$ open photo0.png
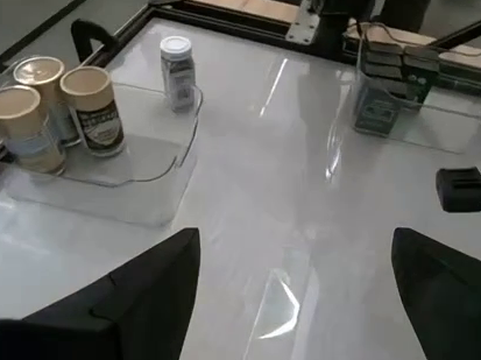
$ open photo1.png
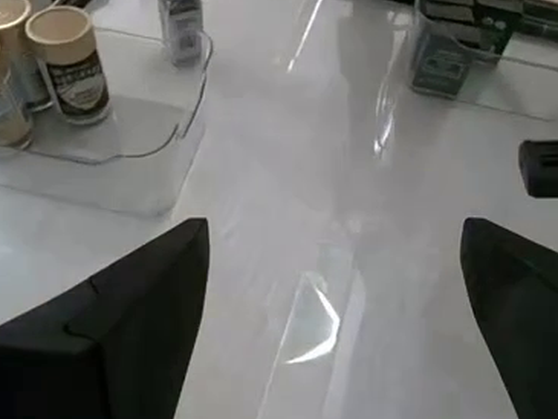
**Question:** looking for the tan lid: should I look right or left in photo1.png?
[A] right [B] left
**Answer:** B

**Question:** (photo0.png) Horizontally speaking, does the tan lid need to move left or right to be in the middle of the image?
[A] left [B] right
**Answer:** B

